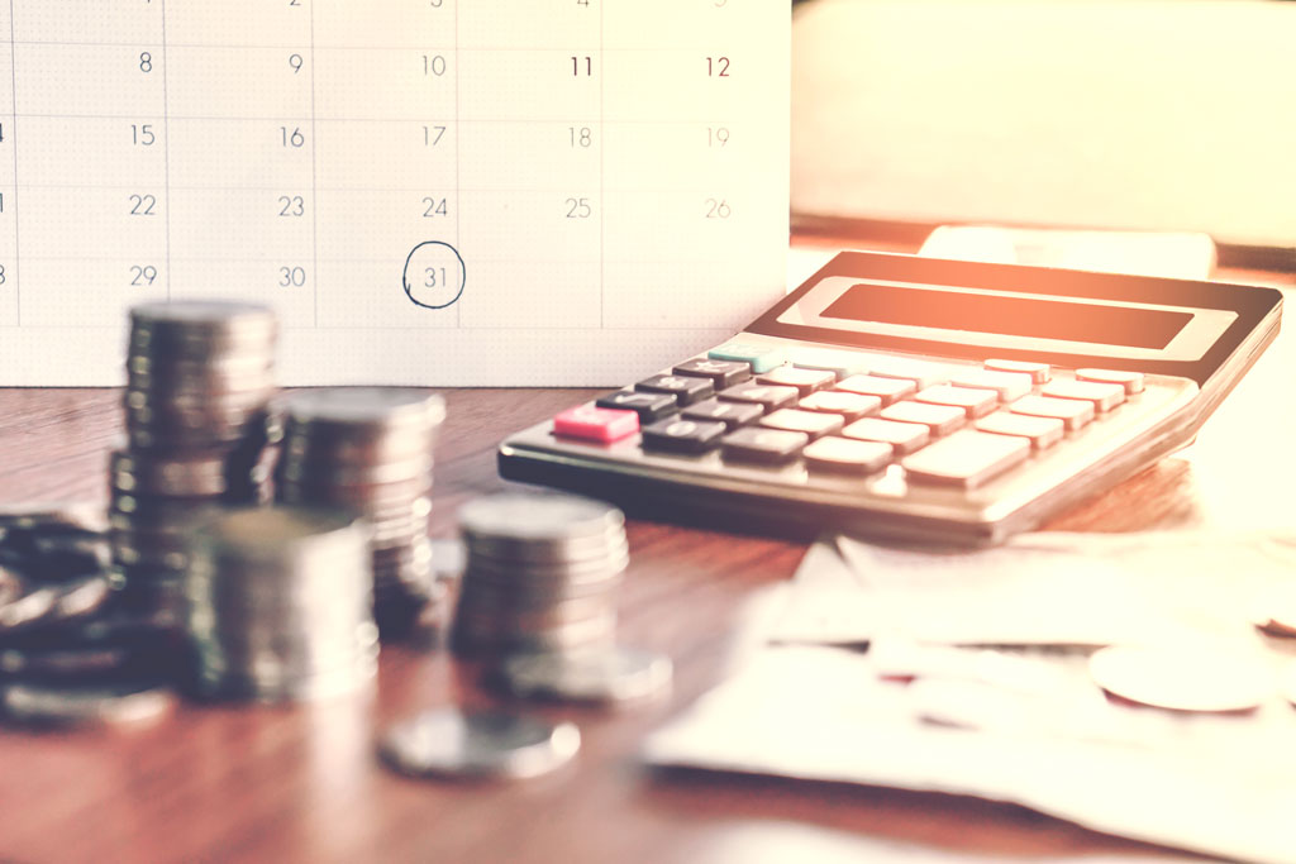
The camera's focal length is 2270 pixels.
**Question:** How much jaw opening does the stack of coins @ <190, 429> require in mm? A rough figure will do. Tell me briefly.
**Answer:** I'd estimate 23 millimeters.

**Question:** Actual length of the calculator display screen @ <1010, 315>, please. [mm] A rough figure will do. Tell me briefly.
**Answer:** Roughly 74 millimeters.

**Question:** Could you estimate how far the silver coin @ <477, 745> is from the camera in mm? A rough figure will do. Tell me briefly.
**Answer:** The depth is 301 millimeters.

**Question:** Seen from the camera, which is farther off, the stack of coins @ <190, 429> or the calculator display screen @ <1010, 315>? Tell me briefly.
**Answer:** The calculator display screen is further away.

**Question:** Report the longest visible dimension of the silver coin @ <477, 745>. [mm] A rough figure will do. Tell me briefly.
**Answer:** Around 27 millimeters, longest side.

